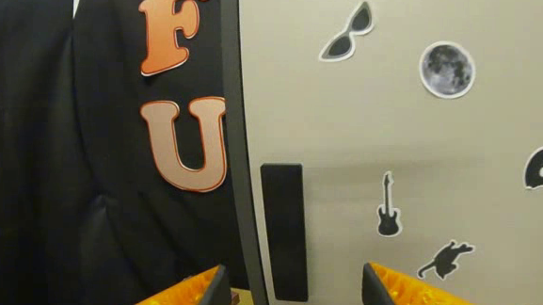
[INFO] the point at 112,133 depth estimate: 107.2 cm
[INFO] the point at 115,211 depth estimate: 111.6 cm
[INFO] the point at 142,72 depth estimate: 98.0 cm
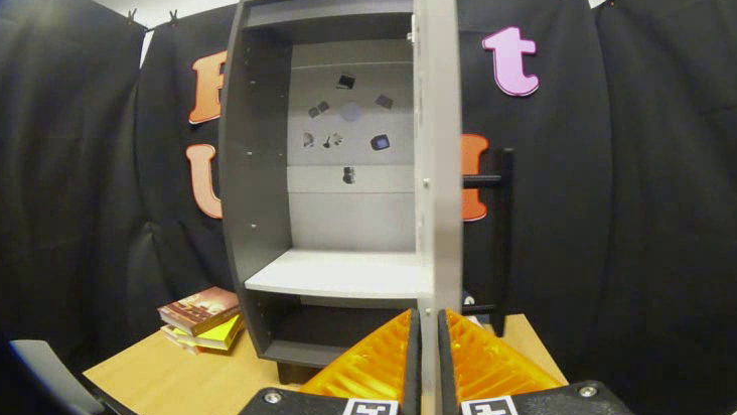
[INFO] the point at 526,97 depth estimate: 83.9 cm
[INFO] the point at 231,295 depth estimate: 91.4 cm
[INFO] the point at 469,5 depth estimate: 81.4 cm
